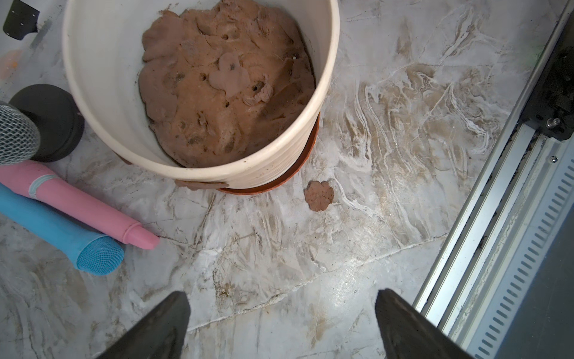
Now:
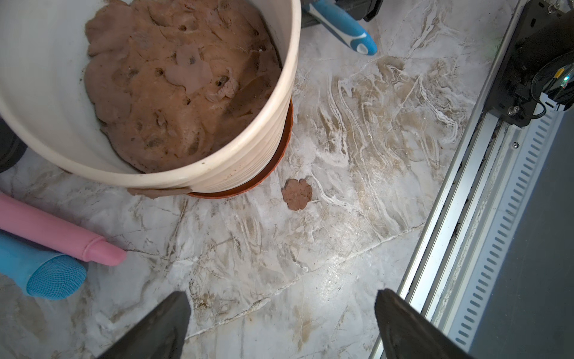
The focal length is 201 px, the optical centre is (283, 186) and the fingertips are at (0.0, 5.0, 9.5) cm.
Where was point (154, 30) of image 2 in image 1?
[200, 39]
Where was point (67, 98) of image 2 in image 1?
[124, 97]
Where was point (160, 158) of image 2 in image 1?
[200, 154]
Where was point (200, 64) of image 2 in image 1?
[240, 70]
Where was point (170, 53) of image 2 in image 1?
[213, 60]
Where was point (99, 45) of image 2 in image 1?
[153, 52]
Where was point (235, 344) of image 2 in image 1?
[252, 334]
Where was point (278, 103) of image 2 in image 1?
[313, 111]
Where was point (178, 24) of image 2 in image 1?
[221, 33]
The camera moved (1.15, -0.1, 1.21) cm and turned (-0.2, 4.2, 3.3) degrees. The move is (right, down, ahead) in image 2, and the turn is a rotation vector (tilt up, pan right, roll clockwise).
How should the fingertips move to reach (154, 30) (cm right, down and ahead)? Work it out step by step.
Match in image 1: (200, 39)
Lens distortion: small
Corrected for the turn = (200, 39) rotated by (0.2, -4.2, -3.3) degrees = (173, 38)
Disparity in x = 173 - 154 = 19 px
Pixels from centre = 173 - 283 = -110 px
Depth = (focal length * move right - pixels from centre * move ahead) / disparity = (201 * 1.15 - (-110) * 1.21) / 19 = (231.15 - (-133.1)) / 19 = 364.25 / 19 = 19.2 cm
Right of the camera: about -12.3 cm
Down from the camera: about -14.0 cm
From the fingertips = (right, down, depth) - fingertips = (-12.3, -14.0, 19.2) - (0.0, 5.0, 9.5) = (-12.3, -19.0, 9.7) cm
Between the fingers? no
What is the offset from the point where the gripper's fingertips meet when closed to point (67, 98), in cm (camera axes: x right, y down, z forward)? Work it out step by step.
Match in image 1: (124, 97)
Lens distortion: small
Corrected for the turn = (124, 97) rotated by (0.2, -4.2, -3.3) degrees = (93, 101)
Disparity in x = 93 - 67 = 26 px
Pixels from centre = 93 - 283 = -190 px
Depth = (focal length * move right - pixels from centre * move ahead) / disparity = (201 * 1.15 - (-190) * 1.21) / 26 = (231.15 - (-229.9)) / 26 = 461.05 / 26 = 17.7 cm
Right of the camera: about -19.0 cm
Down from the camera: about -7.3 cm
From the fingertips = (right, down, depth) - fingertips = (-19.0, -7.3, 17.7) - (0.0, 5.0, 9.5) = (-19.0, -12.3, 8.2) cm
Between the fingers? no
